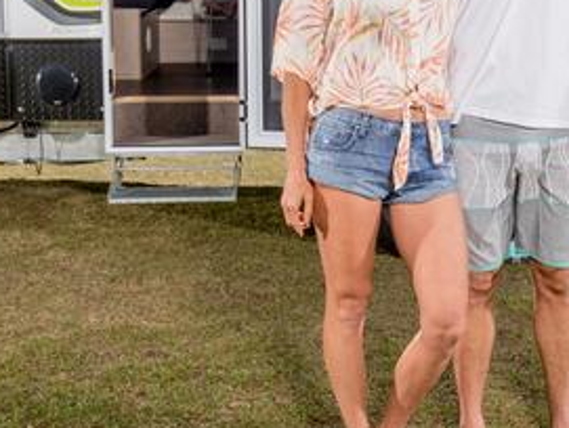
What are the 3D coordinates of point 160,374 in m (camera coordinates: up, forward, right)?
(-0.59, 3.92, -0.46)

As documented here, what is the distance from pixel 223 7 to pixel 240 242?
352 centimetres

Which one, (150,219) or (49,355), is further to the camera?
(150,219)

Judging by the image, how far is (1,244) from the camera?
580 cm

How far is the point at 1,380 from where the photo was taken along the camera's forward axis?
3.88m

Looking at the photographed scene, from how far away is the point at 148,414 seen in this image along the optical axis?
359 centimetres

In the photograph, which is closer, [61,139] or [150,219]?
[61,139]

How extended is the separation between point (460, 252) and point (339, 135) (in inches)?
17.2

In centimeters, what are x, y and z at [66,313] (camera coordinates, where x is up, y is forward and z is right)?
(-43, 463, -96)

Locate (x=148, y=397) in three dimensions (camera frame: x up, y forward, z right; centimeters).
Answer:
(-64, 373, -48)

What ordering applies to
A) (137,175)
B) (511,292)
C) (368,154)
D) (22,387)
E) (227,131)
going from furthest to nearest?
(137,175) → (227,131) → (511,292) → (22,387) → (368,154)

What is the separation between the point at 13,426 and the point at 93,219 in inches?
117

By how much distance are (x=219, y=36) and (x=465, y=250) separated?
639 centimetres

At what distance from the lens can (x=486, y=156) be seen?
2.72m

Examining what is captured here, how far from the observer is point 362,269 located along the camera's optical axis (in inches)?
105

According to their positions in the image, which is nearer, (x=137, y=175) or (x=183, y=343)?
(x=183, y=343)

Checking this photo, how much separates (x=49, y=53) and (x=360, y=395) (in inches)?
112

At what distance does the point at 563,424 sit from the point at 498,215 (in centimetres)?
74

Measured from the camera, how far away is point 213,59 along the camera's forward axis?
880 centimetres

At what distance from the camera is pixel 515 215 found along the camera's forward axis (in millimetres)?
2817

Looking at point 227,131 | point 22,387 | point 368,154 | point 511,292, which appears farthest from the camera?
point 227,131

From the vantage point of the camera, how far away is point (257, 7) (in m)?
5.05

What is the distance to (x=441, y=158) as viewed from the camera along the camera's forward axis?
262 cm
